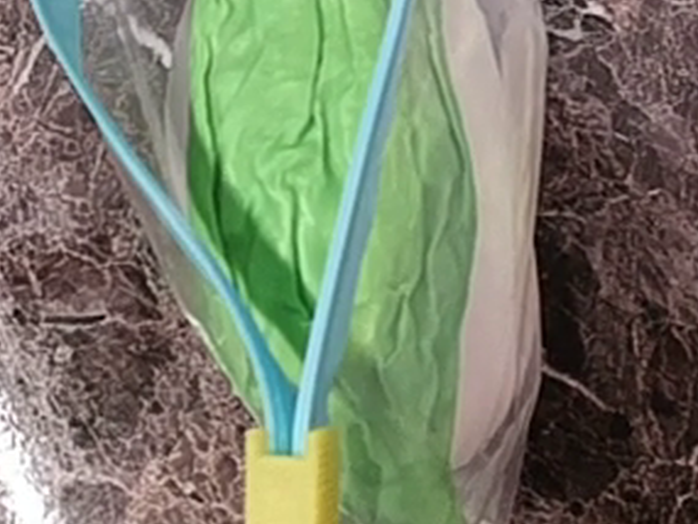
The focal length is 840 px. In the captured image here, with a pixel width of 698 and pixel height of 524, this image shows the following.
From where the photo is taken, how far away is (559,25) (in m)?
0.224

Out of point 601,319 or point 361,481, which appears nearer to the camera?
point 361,481

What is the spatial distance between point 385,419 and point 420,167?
0.032 meters

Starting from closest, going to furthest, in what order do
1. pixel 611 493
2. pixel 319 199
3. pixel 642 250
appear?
pixel 319 199
pixel 611 493
pixel 642 250

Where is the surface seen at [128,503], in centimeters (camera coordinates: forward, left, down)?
(18.7, 5.1, 5.7)

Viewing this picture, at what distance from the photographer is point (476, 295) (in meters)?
0.113

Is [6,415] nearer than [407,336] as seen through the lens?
No

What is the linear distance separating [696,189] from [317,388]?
15.1 cm

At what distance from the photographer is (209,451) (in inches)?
7.48

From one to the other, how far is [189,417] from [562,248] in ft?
0.319

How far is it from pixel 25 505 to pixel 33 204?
0.083 metres

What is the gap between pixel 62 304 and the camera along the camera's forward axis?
208 millimetres

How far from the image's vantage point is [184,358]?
199mm

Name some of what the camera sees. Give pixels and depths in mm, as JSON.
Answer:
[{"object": "yellow slider", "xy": [292, 498], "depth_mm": 82}]

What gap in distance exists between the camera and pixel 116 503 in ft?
0.614

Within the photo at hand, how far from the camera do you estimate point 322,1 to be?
115 millimetres

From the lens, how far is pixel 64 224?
0.714 feet

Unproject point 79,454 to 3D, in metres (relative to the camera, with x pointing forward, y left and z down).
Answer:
(0.192, 0.064, 0.047)
